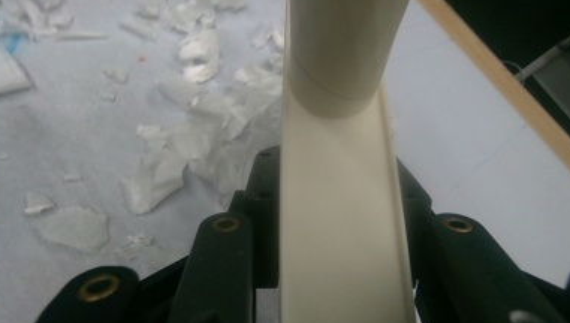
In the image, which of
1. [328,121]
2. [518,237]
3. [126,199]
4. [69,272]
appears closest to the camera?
[328,121]

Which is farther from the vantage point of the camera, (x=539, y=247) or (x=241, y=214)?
(x=539, y=247)

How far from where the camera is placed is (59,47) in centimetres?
19.0

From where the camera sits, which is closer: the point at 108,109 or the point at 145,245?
the point at 145,245

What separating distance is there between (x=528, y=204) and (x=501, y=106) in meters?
0.108

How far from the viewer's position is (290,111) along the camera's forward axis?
93 mm

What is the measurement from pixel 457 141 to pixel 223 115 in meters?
0.197

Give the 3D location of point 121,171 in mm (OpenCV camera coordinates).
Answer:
(-83, 5, 168)

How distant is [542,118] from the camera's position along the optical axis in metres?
0.374

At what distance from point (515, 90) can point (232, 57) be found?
352 millimetres

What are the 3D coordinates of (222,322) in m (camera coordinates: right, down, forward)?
(-0.009, 0.024, 0.049)

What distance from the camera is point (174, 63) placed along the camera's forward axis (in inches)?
8.30

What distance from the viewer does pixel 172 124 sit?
190 mm

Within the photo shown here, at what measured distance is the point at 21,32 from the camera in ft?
0.612

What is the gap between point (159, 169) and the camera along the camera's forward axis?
0.175m

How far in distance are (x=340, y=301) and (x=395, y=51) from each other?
0.287 m

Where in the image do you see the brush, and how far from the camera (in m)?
(340, 171), 0.082 m

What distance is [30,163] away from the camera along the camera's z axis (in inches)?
6.16
